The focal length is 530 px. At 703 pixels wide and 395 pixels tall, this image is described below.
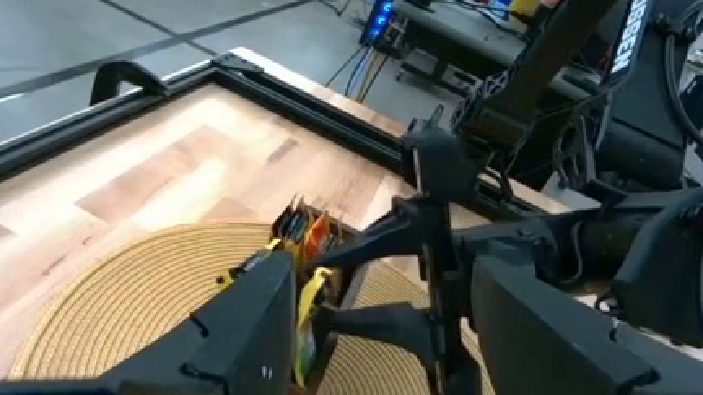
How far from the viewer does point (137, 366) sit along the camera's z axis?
6.1 cm

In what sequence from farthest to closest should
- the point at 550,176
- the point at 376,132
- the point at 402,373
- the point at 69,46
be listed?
1. the point at 69,46
2. the point at 550,176
3. the point at 376,132
4. the point at 402,373

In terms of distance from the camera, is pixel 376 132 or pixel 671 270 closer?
pixel 671 270

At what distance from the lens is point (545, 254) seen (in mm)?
328

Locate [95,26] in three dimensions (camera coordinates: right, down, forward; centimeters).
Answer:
(-134.8, -89.9, 271.2)

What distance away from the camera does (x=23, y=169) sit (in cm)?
43.6

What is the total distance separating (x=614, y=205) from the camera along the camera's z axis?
0.317 meters

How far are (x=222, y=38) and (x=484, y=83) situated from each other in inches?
112.84

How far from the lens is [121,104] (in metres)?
0.558

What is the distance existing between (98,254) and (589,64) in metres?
1.035

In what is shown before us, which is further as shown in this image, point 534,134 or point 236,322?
point 534,134

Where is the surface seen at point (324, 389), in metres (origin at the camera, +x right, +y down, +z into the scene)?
(-0.019, 0.137, 0.378)

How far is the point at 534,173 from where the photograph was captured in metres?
1.032

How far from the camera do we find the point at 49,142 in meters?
0.458

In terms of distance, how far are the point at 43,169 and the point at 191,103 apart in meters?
0.229

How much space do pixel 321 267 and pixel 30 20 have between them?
9.230 feet

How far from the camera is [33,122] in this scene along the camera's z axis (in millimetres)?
1904

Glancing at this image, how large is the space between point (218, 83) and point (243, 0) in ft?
11.773

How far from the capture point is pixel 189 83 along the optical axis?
66.0 cm

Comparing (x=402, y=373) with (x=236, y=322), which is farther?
(x=402, y=373)

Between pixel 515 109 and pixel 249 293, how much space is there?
0.582 m

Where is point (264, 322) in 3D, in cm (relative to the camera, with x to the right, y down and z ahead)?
(-1.3, 1.8, 7.7)

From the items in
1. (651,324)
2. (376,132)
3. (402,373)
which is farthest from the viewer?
(376,132)
